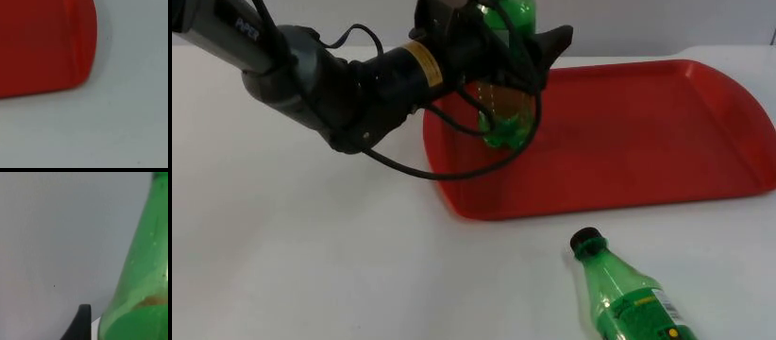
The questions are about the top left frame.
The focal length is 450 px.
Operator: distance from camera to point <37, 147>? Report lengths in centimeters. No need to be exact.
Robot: 47 centimeters from the camera.
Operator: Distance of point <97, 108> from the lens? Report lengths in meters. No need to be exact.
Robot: Depth: 0.51 meters.
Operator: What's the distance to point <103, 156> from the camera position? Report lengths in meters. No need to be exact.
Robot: It's roughly 0.46 meters from the lens.
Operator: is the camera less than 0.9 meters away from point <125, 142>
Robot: yes
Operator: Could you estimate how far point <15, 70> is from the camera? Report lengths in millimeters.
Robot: About 556 millimeters.
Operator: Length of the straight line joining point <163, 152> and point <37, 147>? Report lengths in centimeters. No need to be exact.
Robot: It comes to 13 centimeters.
